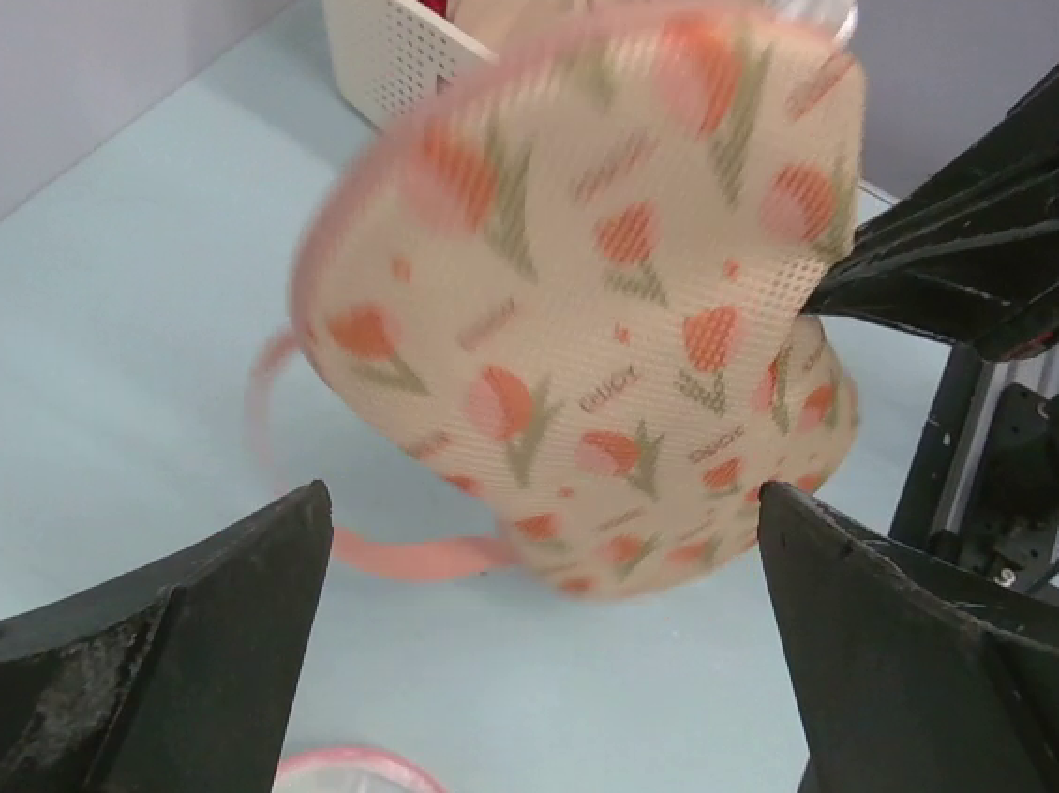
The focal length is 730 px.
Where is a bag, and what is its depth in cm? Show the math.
Location: (557, 276)
Edges: (293, 290), (804, 299)
Apparent size = sqrt((804 - 293)^2 + (299 - 290)^2) = 511 px
True size ≈ 15.7 cm
Distance = focal length * true size / apparent size = 730 * 15.7 / 511 = 22.4 cm
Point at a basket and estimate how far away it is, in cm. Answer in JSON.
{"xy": [396, 51], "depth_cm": 54.5}
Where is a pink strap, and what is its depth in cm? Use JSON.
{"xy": [433, 561], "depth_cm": 47.3}
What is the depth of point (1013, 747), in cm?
6.7
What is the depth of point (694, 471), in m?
0.283
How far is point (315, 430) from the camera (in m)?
0.520
